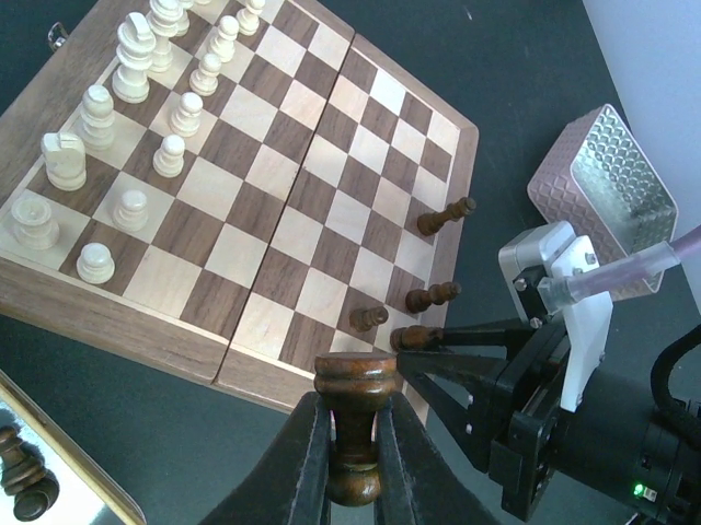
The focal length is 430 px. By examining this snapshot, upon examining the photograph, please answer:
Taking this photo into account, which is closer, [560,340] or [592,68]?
[560,340]

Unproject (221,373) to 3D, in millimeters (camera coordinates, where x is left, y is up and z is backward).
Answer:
(69, -57, -227)

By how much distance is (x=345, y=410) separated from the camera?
0.265ft

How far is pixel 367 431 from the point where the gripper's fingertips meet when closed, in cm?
1.3

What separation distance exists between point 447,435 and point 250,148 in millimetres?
250

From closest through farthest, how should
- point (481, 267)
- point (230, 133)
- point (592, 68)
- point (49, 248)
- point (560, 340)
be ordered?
1. point (49, 248)
2. point (560, 340)
3. point (230, 133)
4. point (481, 267)
5. point (592, 68)

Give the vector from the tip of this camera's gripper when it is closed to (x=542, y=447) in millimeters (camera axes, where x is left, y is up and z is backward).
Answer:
(-87, -52, -102)

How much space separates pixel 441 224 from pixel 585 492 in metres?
0.291

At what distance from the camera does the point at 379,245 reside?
11.98 inches

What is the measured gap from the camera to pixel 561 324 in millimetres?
234

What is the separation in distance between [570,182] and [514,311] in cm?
14.2

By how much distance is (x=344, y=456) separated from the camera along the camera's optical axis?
0.274 ft

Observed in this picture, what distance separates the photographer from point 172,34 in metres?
0.229

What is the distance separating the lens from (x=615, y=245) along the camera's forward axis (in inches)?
17.07

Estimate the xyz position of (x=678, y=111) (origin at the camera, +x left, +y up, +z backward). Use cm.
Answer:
(-49.0, 23.2, -64.0)

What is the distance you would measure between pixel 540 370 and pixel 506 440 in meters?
0.039

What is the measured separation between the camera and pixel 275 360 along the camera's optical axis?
244mm

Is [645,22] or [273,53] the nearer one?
[273,53]

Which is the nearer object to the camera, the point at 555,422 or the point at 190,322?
the point at 555,422

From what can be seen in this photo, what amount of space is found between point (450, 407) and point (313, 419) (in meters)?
0.195

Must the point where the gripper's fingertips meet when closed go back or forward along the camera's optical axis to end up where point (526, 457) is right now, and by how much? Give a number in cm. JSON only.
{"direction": "forward", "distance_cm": 9.6}

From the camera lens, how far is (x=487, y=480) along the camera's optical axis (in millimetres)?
334

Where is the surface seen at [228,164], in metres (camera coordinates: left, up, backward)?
(0.075, 0.061, -0.259)

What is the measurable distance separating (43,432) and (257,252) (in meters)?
0.133

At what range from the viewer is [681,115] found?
0.637 metres

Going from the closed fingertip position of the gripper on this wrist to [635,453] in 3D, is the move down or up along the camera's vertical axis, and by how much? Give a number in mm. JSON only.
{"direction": "down", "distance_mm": 49}

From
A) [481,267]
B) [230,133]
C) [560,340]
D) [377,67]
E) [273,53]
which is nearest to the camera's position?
[560,340]
